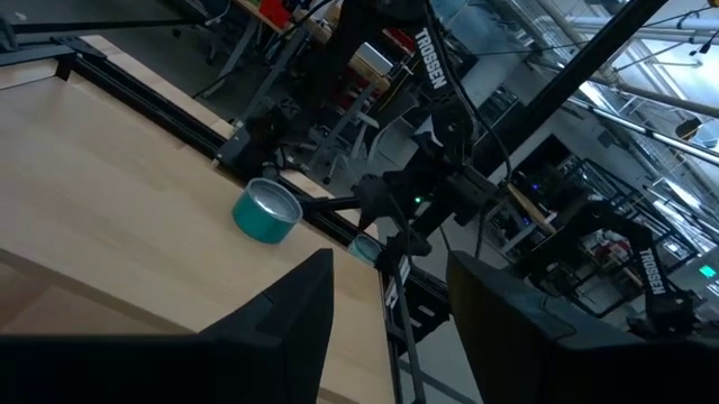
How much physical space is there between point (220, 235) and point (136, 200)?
74mm

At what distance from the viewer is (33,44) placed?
56.8cm

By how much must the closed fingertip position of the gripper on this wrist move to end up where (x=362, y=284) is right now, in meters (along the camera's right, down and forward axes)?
(-0.010, 0.074, 0.323)

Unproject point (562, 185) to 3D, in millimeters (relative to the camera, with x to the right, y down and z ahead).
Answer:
(2282, -230, 4122)

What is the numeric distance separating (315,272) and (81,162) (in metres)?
0.30

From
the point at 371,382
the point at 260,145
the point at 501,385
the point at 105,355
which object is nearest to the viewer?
the point at 105,355

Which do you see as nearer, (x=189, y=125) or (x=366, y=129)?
(x=189, y=125)

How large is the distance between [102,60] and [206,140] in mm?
225

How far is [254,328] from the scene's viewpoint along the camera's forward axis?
60 mm

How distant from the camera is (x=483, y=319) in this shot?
0.08 meters

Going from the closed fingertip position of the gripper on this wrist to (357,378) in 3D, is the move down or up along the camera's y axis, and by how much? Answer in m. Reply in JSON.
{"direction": "down", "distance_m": 0.132}

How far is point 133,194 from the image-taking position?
0.990ft

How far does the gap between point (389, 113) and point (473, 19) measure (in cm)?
192.1

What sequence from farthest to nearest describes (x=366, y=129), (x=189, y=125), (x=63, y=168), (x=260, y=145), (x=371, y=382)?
(x=366, y=129)
(x=189, y=125)
(x=260, y=145)
(x=371, y=382)
(x=63, y=168)

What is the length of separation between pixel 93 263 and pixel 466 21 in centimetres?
466.0

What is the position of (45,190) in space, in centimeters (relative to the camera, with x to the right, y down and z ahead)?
(-22.2, -1.1, 25.2)

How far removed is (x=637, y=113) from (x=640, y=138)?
28.7cm

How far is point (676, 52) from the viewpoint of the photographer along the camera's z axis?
3541 millimetres

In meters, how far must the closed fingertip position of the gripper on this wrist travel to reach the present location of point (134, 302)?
0.21

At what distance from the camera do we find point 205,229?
1.074 ft

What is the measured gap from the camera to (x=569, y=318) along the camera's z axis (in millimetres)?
66

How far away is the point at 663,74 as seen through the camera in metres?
3.84

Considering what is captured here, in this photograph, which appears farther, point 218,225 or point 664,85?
point 664,85

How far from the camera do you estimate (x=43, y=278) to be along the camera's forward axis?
22.0 centimetres

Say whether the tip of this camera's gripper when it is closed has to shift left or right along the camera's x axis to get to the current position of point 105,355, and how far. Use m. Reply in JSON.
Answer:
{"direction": "left", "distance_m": 0.035}

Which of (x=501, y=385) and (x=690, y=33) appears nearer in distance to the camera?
(x=501, y=385)

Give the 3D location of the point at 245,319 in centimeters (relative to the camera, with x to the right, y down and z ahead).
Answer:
(-2.0, 2.0, 6.3)
